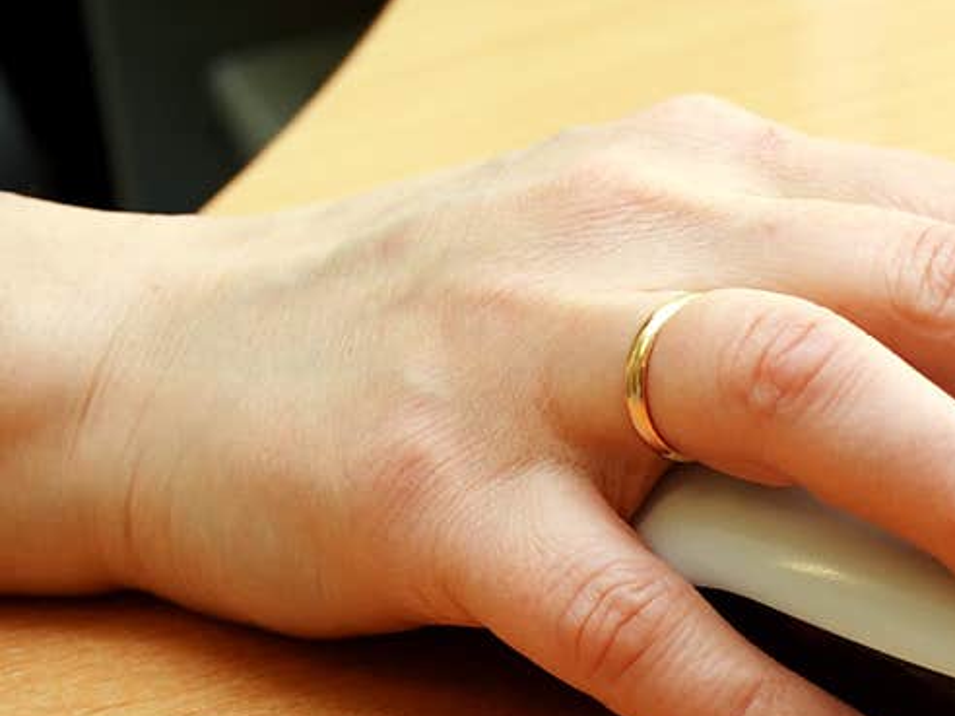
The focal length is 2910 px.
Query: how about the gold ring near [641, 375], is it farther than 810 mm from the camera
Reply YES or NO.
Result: NO.
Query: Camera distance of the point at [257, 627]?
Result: 438 mm.
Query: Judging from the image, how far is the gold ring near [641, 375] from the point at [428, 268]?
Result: 52 mm.
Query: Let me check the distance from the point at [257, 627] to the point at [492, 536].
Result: 51 mm.
